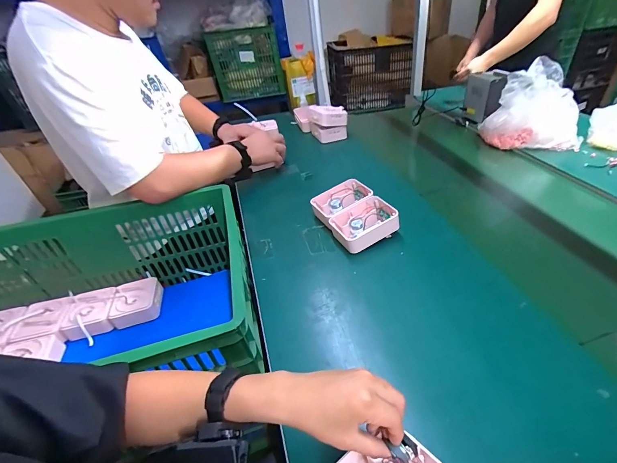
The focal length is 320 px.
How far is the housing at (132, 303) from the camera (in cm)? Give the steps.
Edges: (111, 302), (161, 302)
Actual size ≈ 12.5 cm
Size in the image = 161 − 111 = 50 px
Distance from the camera = focal length × actual size ÷ size in the image = 320 × 12.5 ÷ 50 = 80.0 cm
